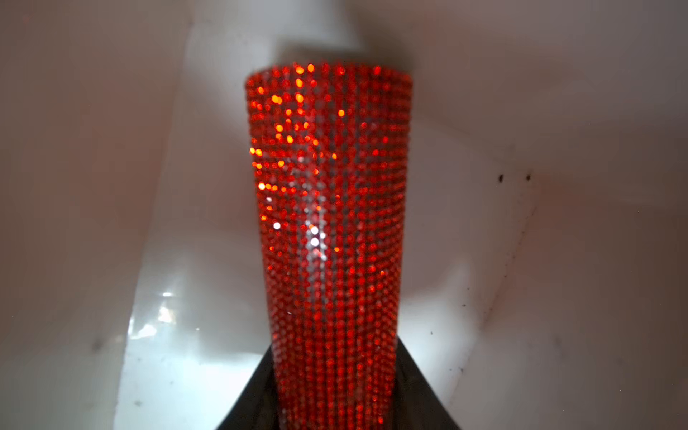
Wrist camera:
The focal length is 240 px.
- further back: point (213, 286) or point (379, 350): point (213, 286)
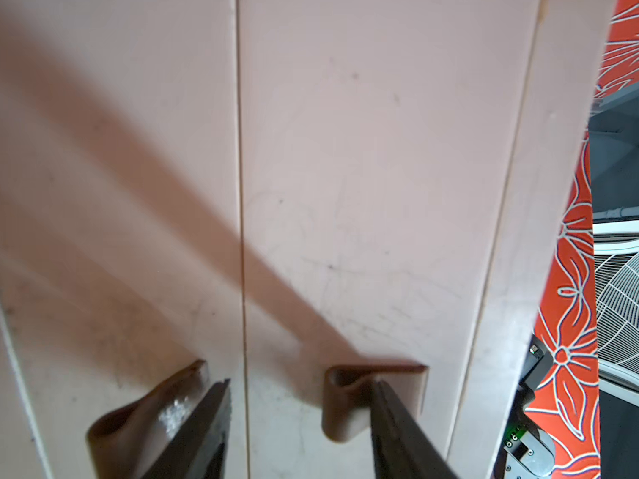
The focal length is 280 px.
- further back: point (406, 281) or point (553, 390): point (553, 390)
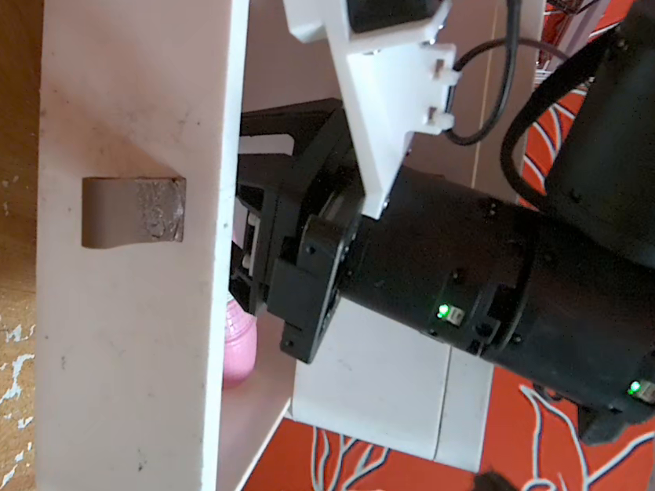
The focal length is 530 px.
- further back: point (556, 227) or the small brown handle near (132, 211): point (556, 227)
